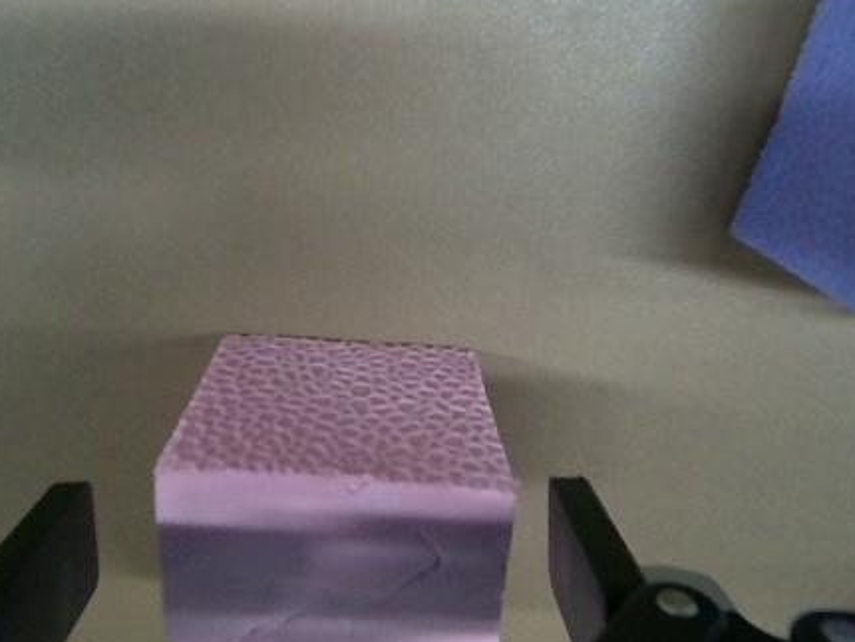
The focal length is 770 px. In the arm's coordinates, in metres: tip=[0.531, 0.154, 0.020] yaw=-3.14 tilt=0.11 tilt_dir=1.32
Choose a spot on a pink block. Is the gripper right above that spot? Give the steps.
Pink block: pixel (337, 485)
Spot straight below the gripper: (323, 489)
Gap right in the picture ≈ 0.006 m
Gap up in the picture ≈ 0.022 m
Picture right, in the arm's axes = (cos(yaw), sin(yaw)) = (cos(-3.14), sin(-3.14)) = (-1.000, -0.002)
Picture up, in the arm's axes = (-sin(yaw), cos(yaw)) = (0.002, -1.000)
Move = gap right × picture right + gap up × picture up = 0.006 × (-1.000, -0.002) + 0.022 × (0.002, -1.000) = (-0.006, -0.022) m
Goal = tip + move = (0.531, 0.154) + (-0.006, -0.022) = (0.525, 0.132) m
Distance to move = √((-0.006)² + (-0.022)²) = 0.023 m
Lined up (within 0.02 m)? 0.023 ≥ 0.02, so no
